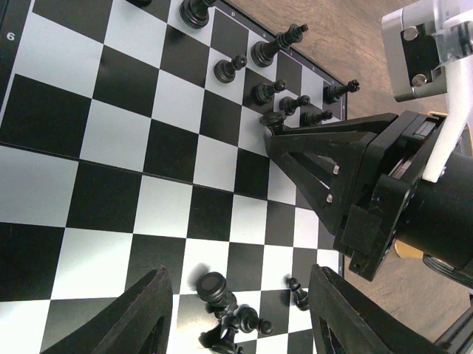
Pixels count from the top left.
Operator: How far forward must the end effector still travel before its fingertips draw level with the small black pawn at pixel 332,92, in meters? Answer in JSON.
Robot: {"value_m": 0.213}
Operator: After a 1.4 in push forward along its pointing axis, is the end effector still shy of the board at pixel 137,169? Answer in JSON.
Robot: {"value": true}
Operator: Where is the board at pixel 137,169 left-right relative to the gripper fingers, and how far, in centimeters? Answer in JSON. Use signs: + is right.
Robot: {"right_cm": -5.6}
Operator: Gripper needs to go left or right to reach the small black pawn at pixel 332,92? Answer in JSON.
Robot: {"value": "right"}
